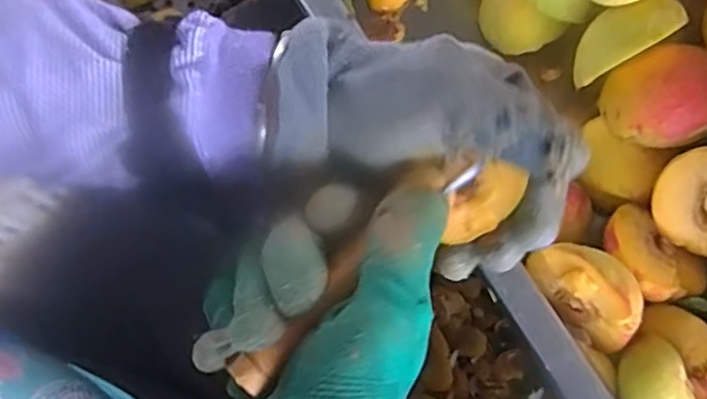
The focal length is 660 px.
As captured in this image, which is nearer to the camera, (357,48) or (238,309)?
(238,309)

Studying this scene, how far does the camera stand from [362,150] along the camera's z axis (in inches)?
10.71

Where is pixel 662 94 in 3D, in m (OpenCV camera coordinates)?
(0.171, -0.058, 0.359)

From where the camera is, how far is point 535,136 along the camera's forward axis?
25.1cm

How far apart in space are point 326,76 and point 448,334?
0.43 m

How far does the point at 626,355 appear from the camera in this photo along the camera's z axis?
0.35 metres

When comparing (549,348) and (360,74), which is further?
(549,348)

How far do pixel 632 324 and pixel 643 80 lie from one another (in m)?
0.14

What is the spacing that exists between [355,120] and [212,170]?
0.215 feet

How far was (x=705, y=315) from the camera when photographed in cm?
35.2

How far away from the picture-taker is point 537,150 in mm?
254

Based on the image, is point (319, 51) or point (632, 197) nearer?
point (319, 51)

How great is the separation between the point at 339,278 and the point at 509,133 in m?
0.09

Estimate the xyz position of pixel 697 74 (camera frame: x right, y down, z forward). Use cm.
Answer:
(18.8, -6.8, 35.5)

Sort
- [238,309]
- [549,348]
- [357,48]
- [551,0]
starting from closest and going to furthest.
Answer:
[238,309] < [357,48] < [549,348] < [551,0]

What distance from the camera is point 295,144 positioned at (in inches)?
10.87

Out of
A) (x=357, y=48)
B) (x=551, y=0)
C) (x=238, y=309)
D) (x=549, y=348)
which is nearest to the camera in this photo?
(x=238, y=309)

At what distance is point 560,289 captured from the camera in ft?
1.19

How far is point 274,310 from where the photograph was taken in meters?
0.24

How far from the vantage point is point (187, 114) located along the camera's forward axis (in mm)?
274

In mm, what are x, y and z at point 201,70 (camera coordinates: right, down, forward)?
(-61, -52, 271)

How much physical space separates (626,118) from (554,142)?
0.15 metres

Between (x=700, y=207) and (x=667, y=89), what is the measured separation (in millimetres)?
68
